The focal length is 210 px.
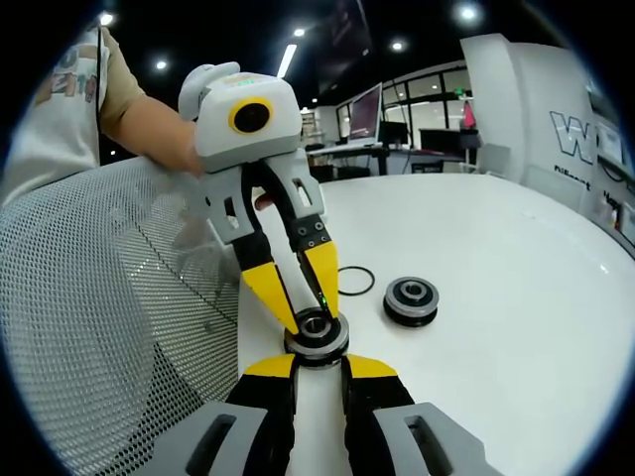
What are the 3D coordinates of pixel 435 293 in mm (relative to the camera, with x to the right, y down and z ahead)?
(85, 32, 138)

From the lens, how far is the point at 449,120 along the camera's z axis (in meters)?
2.24

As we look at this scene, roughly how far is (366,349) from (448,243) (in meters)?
0.19

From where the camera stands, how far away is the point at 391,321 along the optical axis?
144mm

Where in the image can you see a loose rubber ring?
(353, 281)

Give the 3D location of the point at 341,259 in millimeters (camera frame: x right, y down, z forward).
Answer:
(24, 10, 229)

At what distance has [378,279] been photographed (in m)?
0.19

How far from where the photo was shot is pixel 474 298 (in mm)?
146

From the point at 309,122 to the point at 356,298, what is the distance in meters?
4.70

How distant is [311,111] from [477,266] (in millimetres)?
4957

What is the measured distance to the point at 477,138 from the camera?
142.7 cm

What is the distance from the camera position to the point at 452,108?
209.0 centimetres

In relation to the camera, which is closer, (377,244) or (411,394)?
(411,394)

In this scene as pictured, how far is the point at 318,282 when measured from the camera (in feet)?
0.42

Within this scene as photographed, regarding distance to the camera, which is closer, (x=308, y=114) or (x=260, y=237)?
(x=260, y=237)

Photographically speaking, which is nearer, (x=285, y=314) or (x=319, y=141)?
(x=285, y=314)

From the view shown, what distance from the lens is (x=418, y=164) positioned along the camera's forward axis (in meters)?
1.74

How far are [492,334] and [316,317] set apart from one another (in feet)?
0.45
